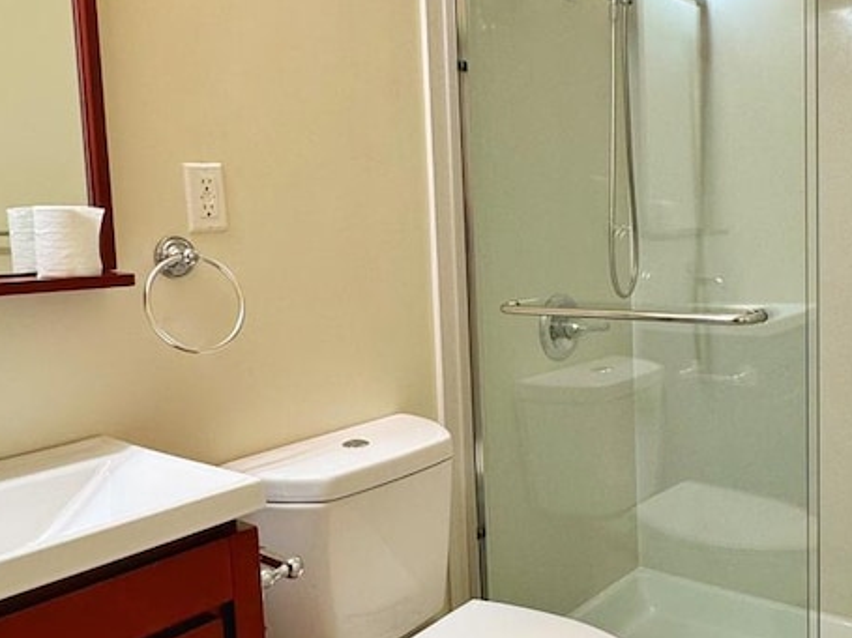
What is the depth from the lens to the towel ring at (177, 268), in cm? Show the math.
Edge pixels: (190, 239), (190, 356)
True span parallel to the image plane ≈ 18.3 cm
Span in pixels = 356 - 239 = 117 px
Focal length ≈ 830 px
Distance = focal length × true span / span in pixels = 830 × 18.3 / 117 = 129.8 cm
